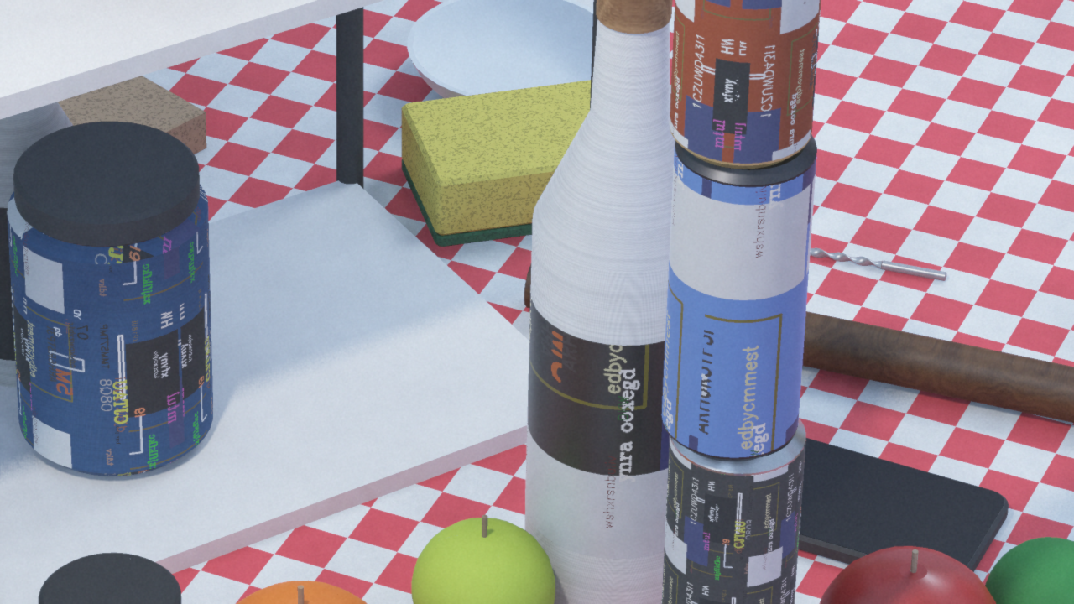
- Which of these two is further from the camera: the bowl at (502, 45), the can at (737, 304)?
[A] the bowl [B] the can
- A
- What distance separates pixel (294, 590) from the camera?
[A] 5.9 ft [B] 2.7 ft [C] 1.2 ft
- A
- What's the range from the camera to the jar at (111, 298)?
[A] 11.3 ft [B] 6.2 ft [C] 20.5 ft [D] 37.2 ft
- B
- What's the distance from my viewpoint to pixel (212, 173)?
[A] 10.7 ft [B] 7.1 ft [C] 16.1 ft
- B
- Which object, pixel (534, 457) or pixel (819, 197), has more distance to the camera?
[A] pixel (534, 457) [B] pixel (819, 197)
- B
- How far is the jar at (111, 298) from the can at (737, 304)?
[A] 0.1 ft [B] 0.5 ft [C] 1.1 ft [D] 0.3 ft
- C
